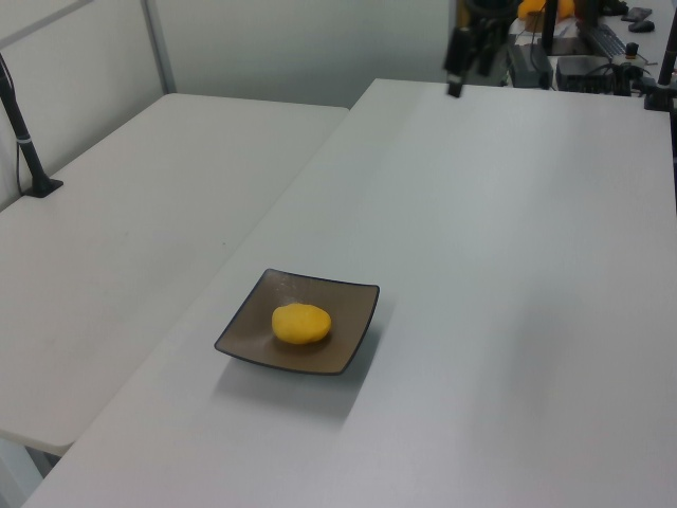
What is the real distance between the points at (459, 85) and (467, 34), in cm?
8.2
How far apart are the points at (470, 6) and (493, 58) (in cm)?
12.3
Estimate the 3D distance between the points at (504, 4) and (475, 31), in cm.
4.9
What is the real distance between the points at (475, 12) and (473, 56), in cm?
5.8
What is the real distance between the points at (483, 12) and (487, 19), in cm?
1.5
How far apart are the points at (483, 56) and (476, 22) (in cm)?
11.3
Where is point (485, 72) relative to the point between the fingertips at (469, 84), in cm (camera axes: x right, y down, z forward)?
2.9, -2.4, 2.2
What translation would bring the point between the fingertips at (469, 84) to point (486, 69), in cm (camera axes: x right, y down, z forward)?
2.9, -2.7, 1.9
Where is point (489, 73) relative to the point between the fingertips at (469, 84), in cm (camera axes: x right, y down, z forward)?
3.4, -2.1, 1.9
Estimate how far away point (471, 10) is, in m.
0.856
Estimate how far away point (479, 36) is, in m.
0.870
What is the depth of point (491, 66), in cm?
96.8
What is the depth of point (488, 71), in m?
0.975
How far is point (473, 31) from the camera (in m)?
0.860
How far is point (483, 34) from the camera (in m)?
0.877
